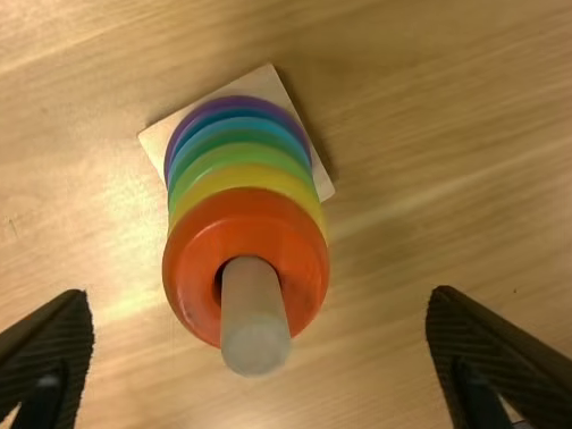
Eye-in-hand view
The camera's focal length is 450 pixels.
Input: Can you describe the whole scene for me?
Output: A toy stacker with colourful rings on an upright peg stands on a wooden surface, seen from above. Its square base is pale, and the rings run from purple at the bottom through blue, green and yellow to red-orange at the top. Two dark gripper fingers reach in from the lower left and lower right edges.
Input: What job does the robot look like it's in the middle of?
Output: Stacking rings on a peg
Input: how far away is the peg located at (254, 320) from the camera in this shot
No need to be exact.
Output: Approx. 89 mm
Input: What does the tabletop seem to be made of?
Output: Wood
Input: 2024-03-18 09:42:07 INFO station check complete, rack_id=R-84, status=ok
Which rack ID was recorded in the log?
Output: R-84
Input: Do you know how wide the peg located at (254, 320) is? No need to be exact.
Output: Approx. 14 mm
